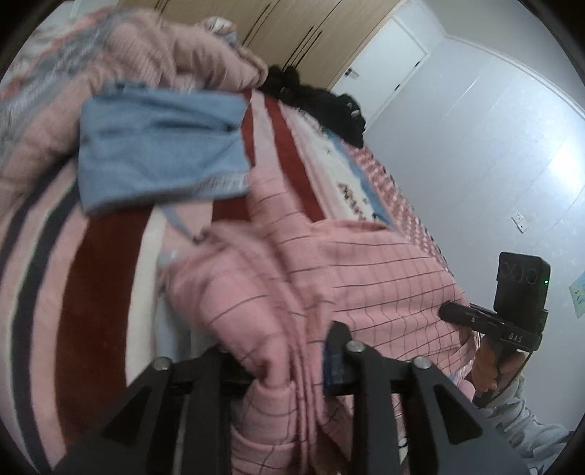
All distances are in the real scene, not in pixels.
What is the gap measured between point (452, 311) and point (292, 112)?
908 mm

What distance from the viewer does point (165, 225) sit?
223mm

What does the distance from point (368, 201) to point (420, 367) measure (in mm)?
572

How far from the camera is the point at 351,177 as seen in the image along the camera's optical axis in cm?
64.0

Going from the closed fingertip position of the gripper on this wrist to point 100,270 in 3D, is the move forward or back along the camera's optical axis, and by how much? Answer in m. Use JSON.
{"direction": "forward", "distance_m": 0.024}

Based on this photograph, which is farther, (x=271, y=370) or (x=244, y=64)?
(x=244, y=64)

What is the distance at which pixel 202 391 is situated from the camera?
0.184 ft

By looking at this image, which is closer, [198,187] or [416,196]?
[198,187]

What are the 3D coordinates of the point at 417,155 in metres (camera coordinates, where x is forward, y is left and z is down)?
(1.996, -1.360, -0.979)

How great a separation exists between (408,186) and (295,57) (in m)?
1.686

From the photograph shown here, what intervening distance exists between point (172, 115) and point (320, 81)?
1921 mm

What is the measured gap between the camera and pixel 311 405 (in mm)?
69

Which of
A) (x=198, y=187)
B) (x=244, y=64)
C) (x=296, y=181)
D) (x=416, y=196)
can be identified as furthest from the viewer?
(x=416, y=196)

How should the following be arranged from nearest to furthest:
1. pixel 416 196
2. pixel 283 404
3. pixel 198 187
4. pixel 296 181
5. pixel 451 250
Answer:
pixel 283 404, pixel 198 187, pixel 296 181, pixel 451 250, pixel 416 196

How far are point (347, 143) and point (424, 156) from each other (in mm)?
1590

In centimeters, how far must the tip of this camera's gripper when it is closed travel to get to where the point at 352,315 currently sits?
4.8

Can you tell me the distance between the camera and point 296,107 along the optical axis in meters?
0.886

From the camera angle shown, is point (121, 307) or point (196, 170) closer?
point (121, 307)

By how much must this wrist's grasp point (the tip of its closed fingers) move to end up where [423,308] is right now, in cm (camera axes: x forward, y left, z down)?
(5.3, -12.8, 2.6)

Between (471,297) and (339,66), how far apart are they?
7.544ft

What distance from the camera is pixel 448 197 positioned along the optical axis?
168.4cm

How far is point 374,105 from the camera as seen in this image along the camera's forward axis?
7.744 feet

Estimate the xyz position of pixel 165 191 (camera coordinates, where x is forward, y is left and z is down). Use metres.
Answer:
(0.226, 0.146, -0.064)

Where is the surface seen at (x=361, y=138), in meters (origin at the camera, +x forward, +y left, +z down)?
(0.970, -0.343, -0.527)

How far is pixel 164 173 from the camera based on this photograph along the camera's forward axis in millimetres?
224

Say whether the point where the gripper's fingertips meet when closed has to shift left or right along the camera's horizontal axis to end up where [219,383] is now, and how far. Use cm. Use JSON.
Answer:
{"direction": "left", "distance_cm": 2.4}

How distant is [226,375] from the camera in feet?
0.233
